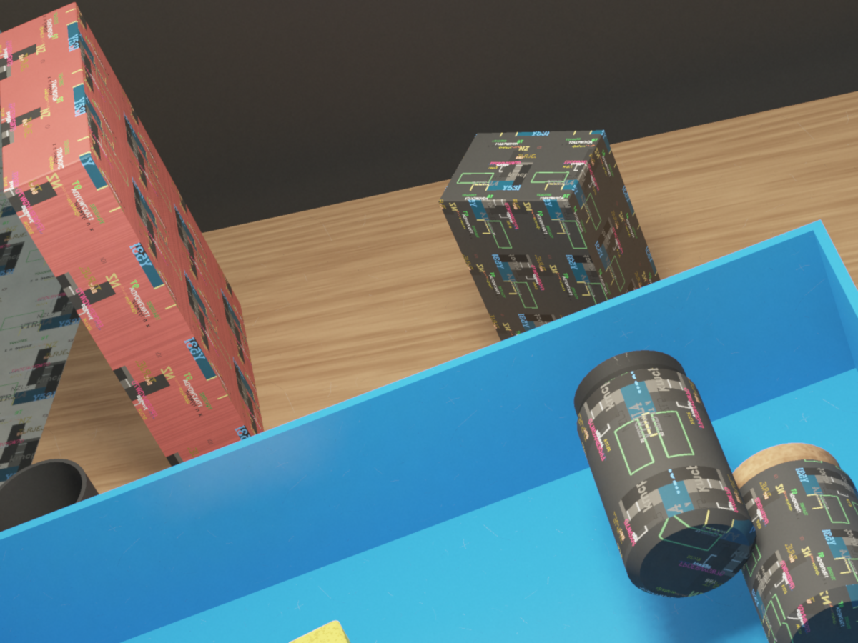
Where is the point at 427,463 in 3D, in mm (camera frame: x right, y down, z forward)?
(-1, 89, 1340)

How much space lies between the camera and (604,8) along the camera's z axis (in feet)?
5.25

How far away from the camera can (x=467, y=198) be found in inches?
53.05

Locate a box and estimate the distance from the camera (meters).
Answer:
[122,238], 1.336 meters

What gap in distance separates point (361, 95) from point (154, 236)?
336 mm

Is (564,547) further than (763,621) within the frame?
Yes

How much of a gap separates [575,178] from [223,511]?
302 millimetres

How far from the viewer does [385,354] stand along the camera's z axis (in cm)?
152.3

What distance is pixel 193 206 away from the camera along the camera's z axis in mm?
1778

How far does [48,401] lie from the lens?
293.7cm

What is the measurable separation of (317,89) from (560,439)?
1.501ft

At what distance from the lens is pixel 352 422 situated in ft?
4.30

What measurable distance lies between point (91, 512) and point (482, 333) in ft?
1.06

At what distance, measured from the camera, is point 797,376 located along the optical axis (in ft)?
4.40

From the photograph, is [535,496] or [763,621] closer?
[763,621]

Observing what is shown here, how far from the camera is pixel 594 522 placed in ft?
4.35

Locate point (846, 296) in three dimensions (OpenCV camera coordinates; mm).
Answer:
(239, -14, 1226)

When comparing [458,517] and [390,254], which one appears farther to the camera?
[390,254]
